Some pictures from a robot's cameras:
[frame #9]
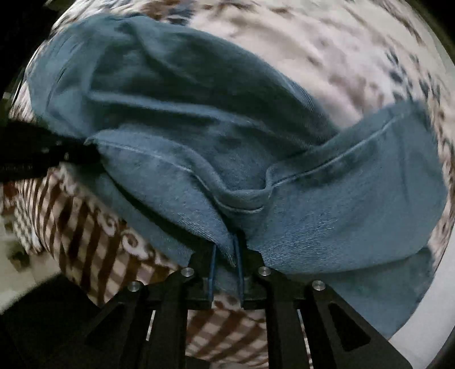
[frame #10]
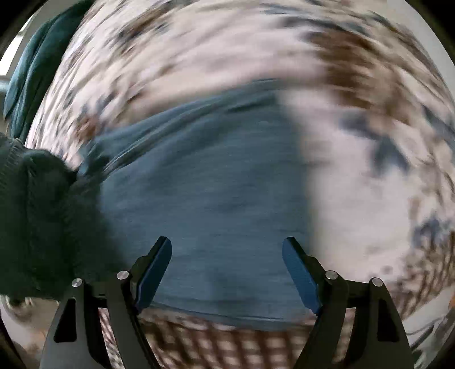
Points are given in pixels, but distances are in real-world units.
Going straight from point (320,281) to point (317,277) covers 0.3 centimetres.
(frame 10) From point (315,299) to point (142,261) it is 9.0 centimetres.
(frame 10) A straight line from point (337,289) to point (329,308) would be 1.3 centimetres long.
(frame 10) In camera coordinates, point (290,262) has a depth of 9.6 centimetres.
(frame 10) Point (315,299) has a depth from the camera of 5.9 centimetres.
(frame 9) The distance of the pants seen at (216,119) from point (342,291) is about 15.6 centimetres.
